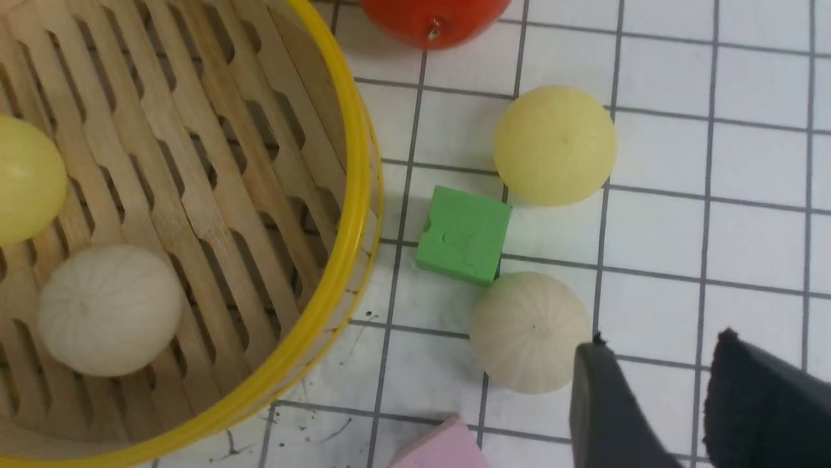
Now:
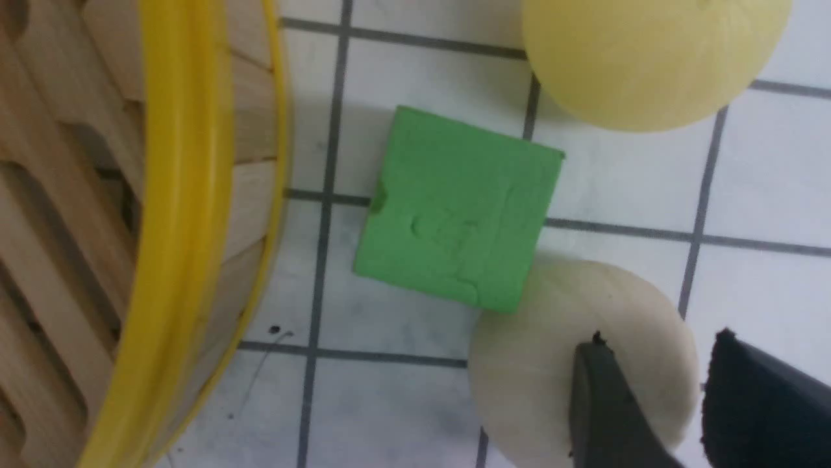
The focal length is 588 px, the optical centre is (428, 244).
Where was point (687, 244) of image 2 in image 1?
[594, 271]
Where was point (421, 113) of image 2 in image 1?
[446, 188]
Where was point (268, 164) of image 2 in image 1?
[376, 218]
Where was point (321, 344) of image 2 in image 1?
[393, 322]
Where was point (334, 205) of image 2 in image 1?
[402, 246]
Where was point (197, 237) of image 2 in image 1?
[360, 219]
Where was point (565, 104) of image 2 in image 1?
[518, 193]
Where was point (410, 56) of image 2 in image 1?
[443, 174]
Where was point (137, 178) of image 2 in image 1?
[319, 219]
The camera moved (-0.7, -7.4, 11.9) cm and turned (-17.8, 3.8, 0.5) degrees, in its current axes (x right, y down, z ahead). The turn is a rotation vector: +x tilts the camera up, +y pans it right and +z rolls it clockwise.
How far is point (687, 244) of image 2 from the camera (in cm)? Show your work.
In image 1: (594, 271)
Lens distortion: small
Corrected for the turn = (594, 271) rotated by (17.8, -3.8, -0.5) degrees = (557, 84)
Parallax in y = 84 - 244 = -160 px
Pixels from centre = 84 - 244 = -160 px
Depth = (focal length · move down - pixels from centre · move ahead) / parallax = (588 · (-7.4) - (-160) · 11.9) / (-160) = (-4351.2 - (-1904)) / (-160) = -2447.2 / (-160) = 15.3 cm
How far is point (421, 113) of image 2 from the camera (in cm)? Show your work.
In image 1: (446, 188)
Lens distortion: small
Corrected for the turn = (446, 188) rotated by (17.8, -3.8, -0.5) degrees = (405, -9)
Parallax in y = -9 - 113 = -122 px
Pixels from centre = -9 - 244 = -253 px
Depth = (focal length · move down - pixels from centre · move ahead) / parallax = (588 · (-7.4) - (-253) · 11.9) / (-122) = (-4351.2 - (-3010.7)) / (-122) = -1340.5 / (-122) = 11.0 cm
